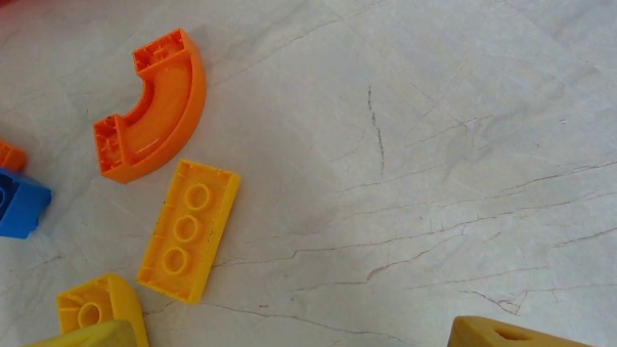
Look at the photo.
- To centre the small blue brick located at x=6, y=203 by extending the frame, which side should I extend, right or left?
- left
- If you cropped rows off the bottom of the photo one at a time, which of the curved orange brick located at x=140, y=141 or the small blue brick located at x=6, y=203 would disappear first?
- the small blue brick
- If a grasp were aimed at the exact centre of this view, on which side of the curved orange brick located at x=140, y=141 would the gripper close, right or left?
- right
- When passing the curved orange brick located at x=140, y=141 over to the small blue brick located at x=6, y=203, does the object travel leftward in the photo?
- yes
